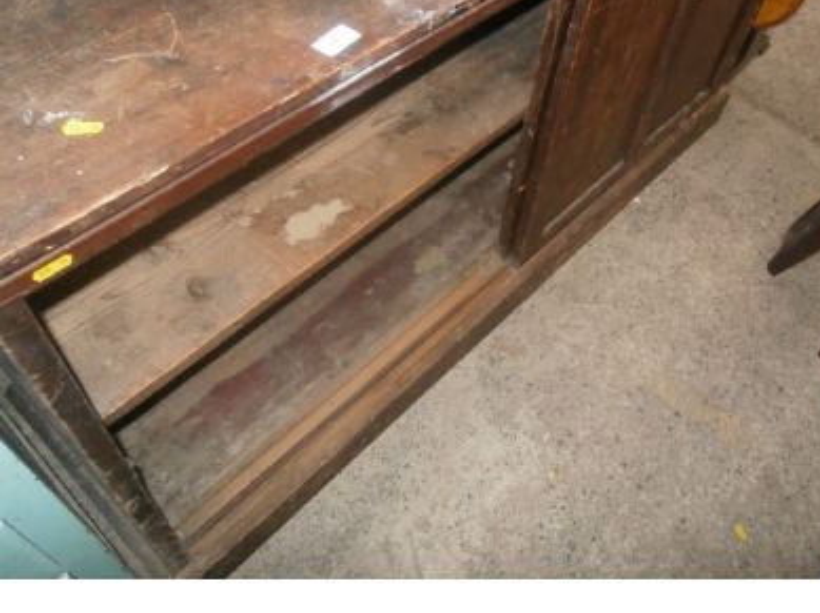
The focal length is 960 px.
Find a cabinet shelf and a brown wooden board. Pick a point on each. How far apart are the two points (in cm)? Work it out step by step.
Cabinet shelf: at (287, 220), depth ≈ 134.6 cm
Brown wooden board: at (416, 365), depth ≈ 164.9 cm
Offset in the image plane ≈ 29.8 cm
Depth offset = 164.9 - 134.6 = 30.3 cm
Straight-line distance = √(offset in the image plane² + depth offset²) = √(29.8² + 30.3²) = 42.5 cm
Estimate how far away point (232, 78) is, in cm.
102.4
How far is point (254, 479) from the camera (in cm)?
145.3
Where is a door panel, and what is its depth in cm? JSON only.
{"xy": [648, 38], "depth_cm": 158.4}
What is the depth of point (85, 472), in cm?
110.2
